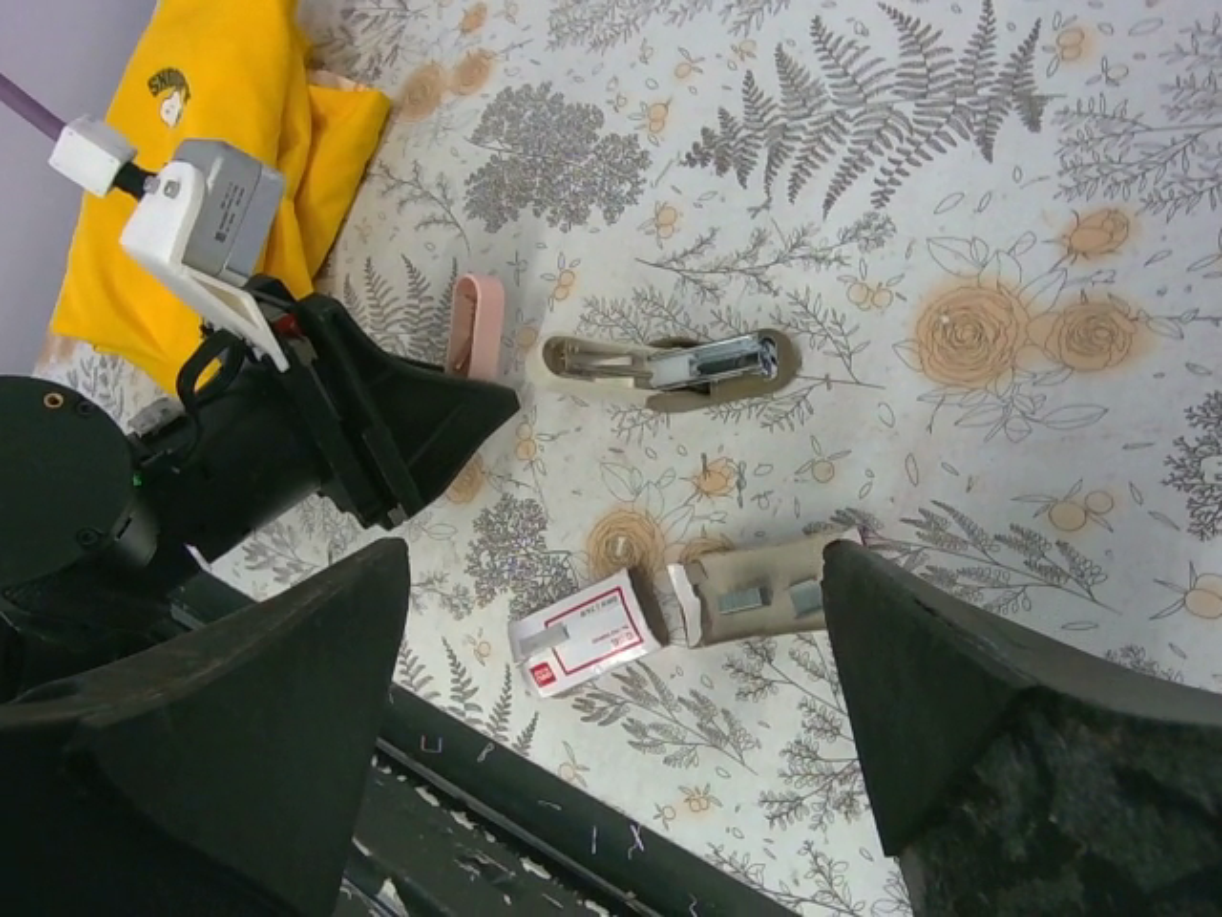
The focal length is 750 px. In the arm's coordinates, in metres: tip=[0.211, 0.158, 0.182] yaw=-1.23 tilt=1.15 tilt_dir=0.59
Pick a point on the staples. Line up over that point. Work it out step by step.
Staples: pixel (589, 635)
Going straight down, the gripper lands at: (829, 596)
Gap right in the picture: about -0.100 m
Gap up in the picture: about -0.015 m
Picture right, in the arm's axes = (cos(yaw), sin(yaw)) = (cos(-1.23), sin(-1.23)) = (0.334, -0.942)
Picture up, in the arm's axes = (-sin(yaw), cos(yaw)) = (0.942, 0.334)
Move = gap right * picture right + gap up * picture up = -0.100 * (0.334, -0.942) + (-0.015) * (0.942, 0.334) = (-0.048, 0.089) m
New position = tip + move = (0.211, 0.158) + (-0.048, 0.089) = (0.163, 0.247) m
Length of the move = sqrt((-0.048)^2 + 0.089^2) = 0.101 m
Already lined up (within 0.02 m)? 0.101 >= 0.02, so no
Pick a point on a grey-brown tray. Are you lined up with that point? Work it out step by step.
Grey-brown tray: pixel (755, 593)
Going straight down, the gripper lands at: (829, 596)
Gap right in the picture: about -0.027 m
Gap up in the picture: about 0.002 m
Picture right, in the arm's axes = (cos(yaw), sin(yaw)) = (cos(-1.23), sin(-1.23)) = (0.334, -0.942)
Picture up, in the arm's axes = (-sin(yaw), cos(yaw)) = (0.942, 0.334)
Move = gap right * picture right + gap up * picture up = -0.027 * (0.334, -0.942) + 0.002 * (0.942, 0.334) = (-0.007, 0.026) m
New position = tip + move = (0.211, 0.158) + (-0.007, 0.026) = (0.204, 0.184) m
Length of the move = sqrt((-0.007)^2 + 0.026^2) = 0.027 m
Lined up (within 0.02 m)? 0.027 >= 0.02, so no
